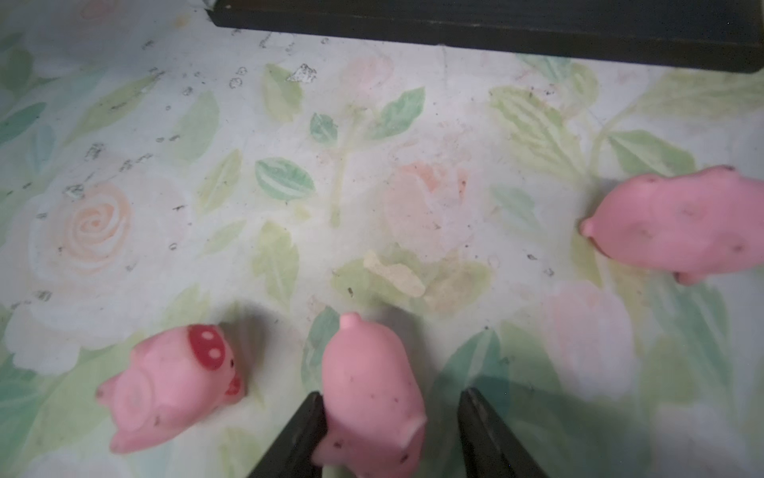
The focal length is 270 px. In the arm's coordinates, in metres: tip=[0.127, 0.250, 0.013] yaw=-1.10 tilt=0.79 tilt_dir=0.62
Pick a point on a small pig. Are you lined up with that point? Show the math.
Small pig: pixel (372, 440)
Where the gripper would land, going straight down: (386, 400)
Error right in the image ~ -0.001 m
Error up in the image ~ -0.006 m
Image right, in the arm's axes = (cos(yaw), sin(yaw)) = (cos(-1.10), sin(-1.10)) = (0.454, -0.891)
Image up, in the arm's axes = (-sin(yaw), cos(yaw)) = (0.891, 0.454)
Move = error right * image right + error up * image up = -0.001 * (0.454, -0.891) + (-0.006) * (0.891, 0.454) = (-0.006, -0.002) m
Goal = tip + move = (0.127, 0.250) + (-0.006, -0.002) = (0.121, 0.248) m
Length of the move = sqrt((-0.006)**2 + (-0.002)**2) = 0.006 m
Lined up (within 0.02 m)? 0.006 < 0.02, so yes
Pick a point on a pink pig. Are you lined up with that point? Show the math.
Pink pig: pixel (179, 381)
Where the gripper would land, going straight down: (386, 400)
Error right in the image ~ -0.063 m
Error up in the image ~ 0.007 m
Image right, in the arm's axes = (cos(yaw), sin(yaw)) = (cos(-1.10), sin(-1.10)) = (0.454, -0.891)
Image up, in the arm's axes = (-sin(yaw), cos(yaw)) = (0.891, 0.454)
Move = error right * image right + error up * image up = -0.063 * (0.454, -0.891) + 0.007 * (0.891, 0.454) = (-0.022, 0.059) m
Goal = tip + move = (0.127, 0.250) + (-0.022, 0.059) = (0.105, 0.309) m
Length of the move = sqrt((-0.022)**2 + 0.059**2) = 0.063 m
Lined up (within 0.02 m)? 0.063 >= 0.02, so no
